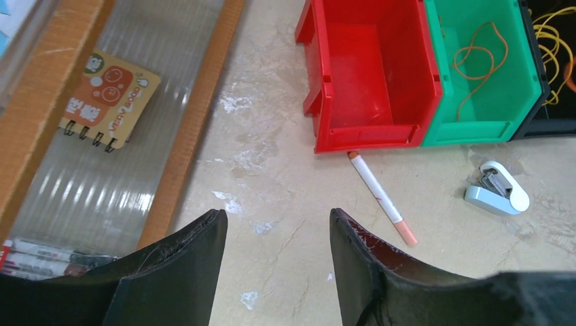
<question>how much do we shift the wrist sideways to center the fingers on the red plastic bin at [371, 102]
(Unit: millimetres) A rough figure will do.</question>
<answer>Roughly 103 mm to the right for the red plastic bin at [371, 102].</answer>
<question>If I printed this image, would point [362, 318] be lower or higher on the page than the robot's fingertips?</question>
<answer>In the image, point [362, 318] appears lower than the robot's fingertips.</answer>
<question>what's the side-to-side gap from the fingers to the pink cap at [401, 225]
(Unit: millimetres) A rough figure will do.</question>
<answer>About 128 mm to the right.</answer>
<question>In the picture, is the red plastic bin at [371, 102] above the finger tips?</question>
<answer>Yes.</answer>
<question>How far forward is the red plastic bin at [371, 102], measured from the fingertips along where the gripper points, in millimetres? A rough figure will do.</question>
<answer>I'd say 211 mm.</answer>
